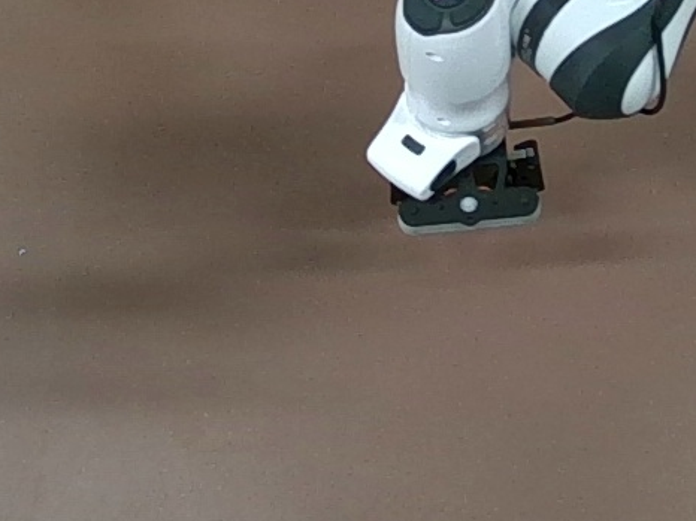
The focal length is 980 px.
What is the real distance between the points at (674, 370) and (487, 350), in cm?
20.0
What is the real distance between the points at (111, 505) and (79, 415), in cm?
10.1
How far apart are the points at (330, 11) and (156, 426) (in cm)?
52.2
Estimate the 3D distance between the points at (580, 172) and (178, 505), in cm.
56.0
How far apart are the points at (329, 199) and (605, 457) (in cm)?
41.4
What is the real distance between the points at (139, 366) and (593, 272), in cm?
50.5
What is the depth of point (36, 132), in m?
1.162
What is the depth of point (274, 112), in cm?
116.7
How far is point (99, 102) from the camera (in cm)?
117.7
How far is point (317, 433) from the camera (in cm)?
103.7
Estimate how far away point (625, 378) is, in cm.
104.6
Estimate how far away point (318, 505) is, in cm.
101.0
